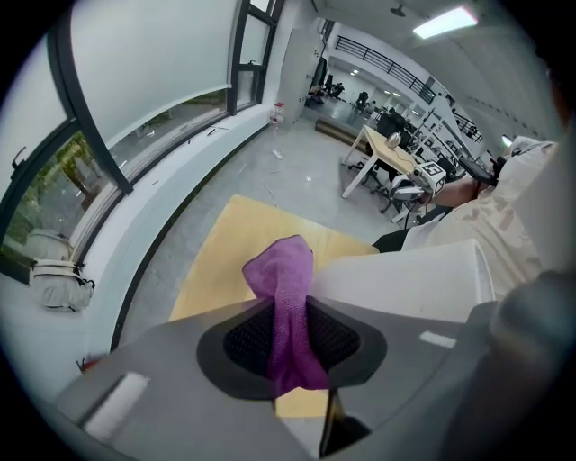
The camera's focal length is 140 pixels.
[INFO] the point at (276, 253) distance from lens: 0.13 m.
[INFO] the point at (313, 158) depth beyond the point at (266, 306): 1.97 m.
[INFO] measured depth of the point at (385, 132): 1.55 m.
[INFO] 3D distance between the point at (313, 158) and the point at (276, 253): 2.31 m.
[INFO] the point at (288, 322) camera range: 0.09 m.
